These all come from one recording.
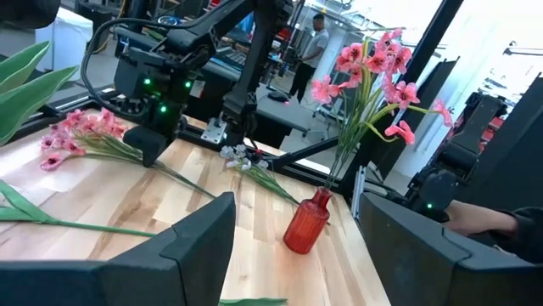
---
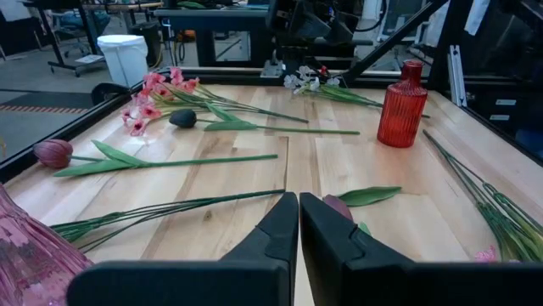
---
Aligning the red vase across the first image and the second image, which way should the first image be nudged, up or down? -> Up
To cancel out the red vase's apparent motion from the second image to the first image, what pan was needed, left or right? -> Left
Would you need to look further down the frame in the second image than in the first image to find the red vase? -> No
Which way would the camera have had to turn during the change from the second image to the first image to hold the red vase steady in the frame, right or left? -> Left
